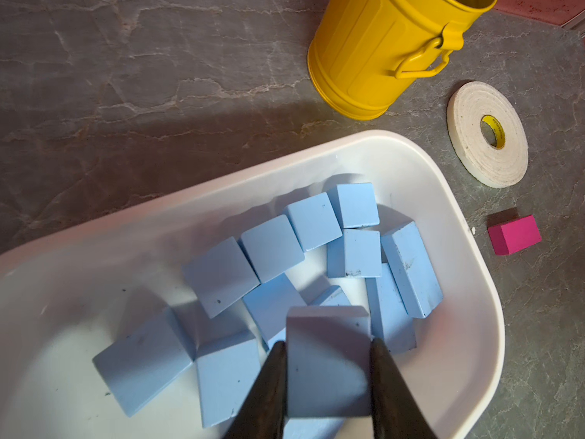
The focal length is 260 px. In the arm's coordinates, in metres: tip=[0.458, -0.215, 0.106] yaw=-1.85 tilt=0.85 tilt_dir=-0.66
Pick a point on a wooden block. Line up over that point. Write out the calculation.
Wooden block: at (329, 338)
Going straight down, the gripper lands at: (327, 351)
Offset right in the picture ≈ -0.005 m
Offset up in the picture ≈ 0.007 m
Picture right, in the arm's axes = (cos(yaw), sin(yaw)) = (cos(-1.85), sin(-1.85)) = (-0.276, -0.961)
Picture up, in the arm's axes = (-sin(yaw), cos(yaw)) = (0.961, -0.276)
Move = offset right × picture right + offset up × picture up = -0.005 × (-0.276, -0.961) + 0.007 × (0.961, -0.276) = (0.008, 0.003) m
New position = tip + move = (0.458, -0.215) + (0.008, 0.003) = (0.466, -0.212) m
Length of the move = √(0.008² + 0.003²) = 0.009 m
Already lined up (within 0.02 m)? 0.009 < 0.02, so yes
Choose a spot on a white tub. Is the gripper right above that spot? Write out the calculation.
White tub: at (63, 294)
Going straight down, the gripper lands at: (327, 351)
Offset right in the picture ≈ -0.104 m
Offset up in the picture ≈ 0.019 m
Picture right, in the arm's axes = (cos(yaw), sin(yaw)) = (cos(-1.85), sin(-1.85)) = (-0.276, -0.961)
Picture up, in the arm's axes = (-sin(yaw), cos(yaw)) = (0.961, -0.276)
Move = offset right × picture right + offset up × picture up = -0.104 × (-0.276, -0.961) + 0.019 × (0.961, -0.276) = (0.047, 0.095) m
New position = tip + move = (0.458, -0.215) + (0.047, 0.095) = (0.505, -0.120) m
Length of the move = √(0.047² + 0.095²) = 0.106 m
Lined up (within 0.02 m)? 0.106 ≥ 0.02, so no
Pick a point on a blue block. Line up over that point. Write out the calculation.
Blue block: at (411, 267)
Going straight down, the gripper lands at: (327, 351)
Offset right in the picture ≈ 0.088 m
Offset up in the picture ≈ 0.036 m
Picture right, in the arm's axes = (cos(yaw), sin(yaw)) = (cos(-1.85), sin(-1.85)) = (-0.276, -0.961)
Picture up, in the arm's axes = (-sin(yaw), cos(yaw)) = (0.961, -0.276)
Move = offset right × picture right + offset up × picture up = 0.088 × (-0.276, -0.961) + 0.036 × (0.961, -0.276) = (0.010, -0.095) m
New position = tip + move = (0.458, -0.215) + (0.010, -0.095) = (0.468, -0.310) m
Length of the move = √(0.010² + (-0.095)²) = 0.096 m
Already lined up (within 0.02 m)? 0.096 ≥ 0.02, so no
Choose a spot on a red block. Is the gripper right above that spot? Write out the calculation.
Red block: at (514, 234)
Going straight down, the gripper lands at: (327, 351)
Offset right in the picture ≈ 0.241 m
Offset up in the picture ≈ 0.072 m
Picture right, in the arm's axes = (cos(yaw), sin(yaw)) = (cos(-1.85), sin(-1.85)) = (-0.276, -0.961)
Picture up, in the arm's axes = (-sin(yaw), cos(yaw)) = (0.961, -0.276)
Move = offset right × picture right + offset up × picture up = 0.241 × (-0.276, -0.961) + 0.072 × (0.961, -0.276) = (0.003, -0.251) m
New position = tip + move = (0.458, -0.215) + (0.003, -0.251) = (0.461, -0.466) m
Length of the move = √(0.003² + (-0.251)²) = 0.251 m
Lined up (within 0.02 m)? 0.251 ≥ 0.02, so no
